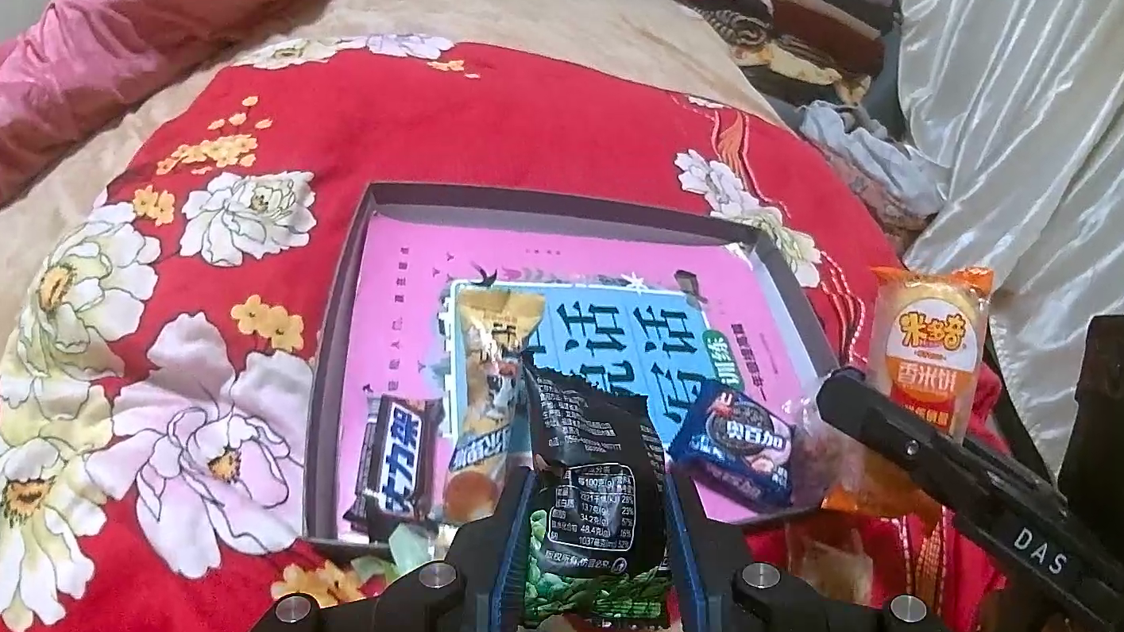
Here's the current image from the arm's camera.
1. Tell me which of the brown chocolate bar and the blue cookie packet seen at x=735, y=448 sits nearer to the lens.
brown chocolate bar
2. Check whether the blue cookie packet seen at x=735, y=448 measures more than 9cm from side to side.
no
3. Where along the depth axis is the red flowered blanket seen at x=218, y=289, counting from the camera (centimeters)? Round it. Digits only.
20
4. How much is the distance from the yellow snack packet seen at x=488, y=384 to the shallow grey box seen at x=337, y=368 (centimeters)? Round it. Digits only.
9
